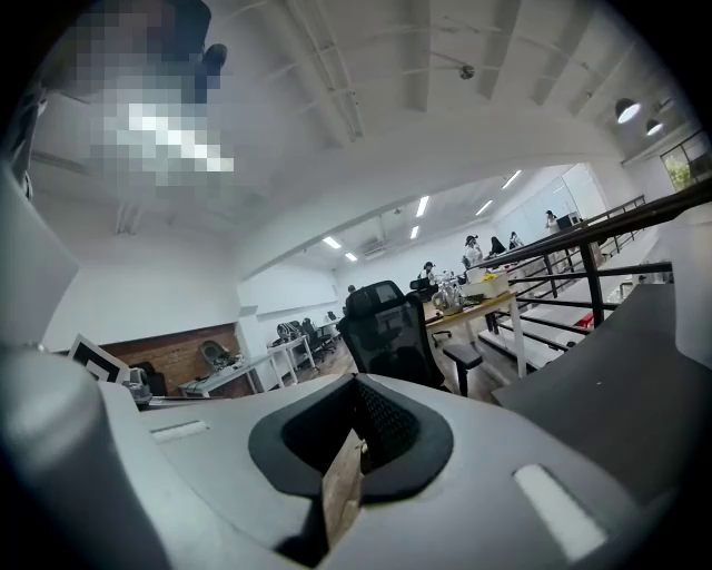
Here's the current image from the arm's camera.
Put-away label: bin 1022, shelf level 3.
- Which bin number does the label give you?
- The label gives bin 1022.
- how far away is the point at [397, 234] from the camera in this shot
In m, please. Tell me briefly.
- About 5.20 m from the camera.
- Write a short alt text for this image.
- A tilted fisheye view of a white open-plan workspace with desks, black office chairs and people in the background.
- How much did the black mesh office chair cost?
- Can't tell from the photo.
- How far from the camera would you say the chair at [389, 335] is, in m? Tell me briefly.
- Depth: 0.96 m.
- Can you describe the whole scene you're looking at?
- This is a wide, fisheye view of a bright, white-walled workspace with desks, office chairs and a dark metal railing on the right. Several people are in the background near the desks and railing, and light grey parts fill the foreground. The picture is tilted, and a patch at the upper left is pixelated.
